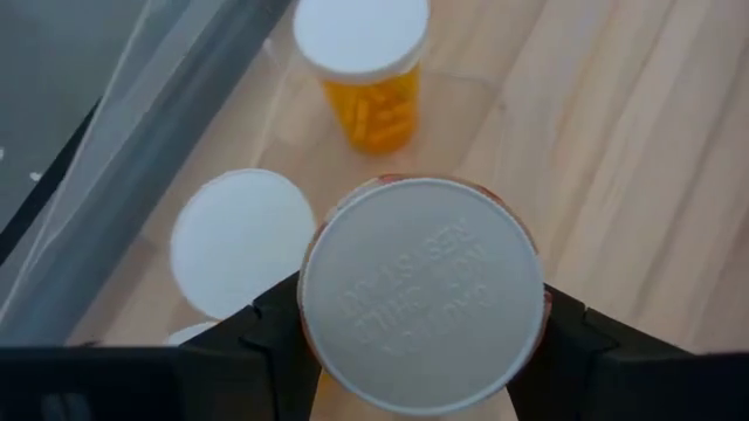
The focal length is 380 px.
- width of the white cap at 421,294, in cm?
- Around 3.9 cm across.
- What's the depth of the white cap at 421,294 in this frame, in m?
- The white cap at 421,294 sits about 0.061 m away.
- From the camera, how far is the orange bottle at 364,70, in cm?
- Close to 11.2 cm.
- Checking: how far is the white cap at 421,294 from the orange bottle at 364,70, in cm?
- Around 7.6 cm, point to point.
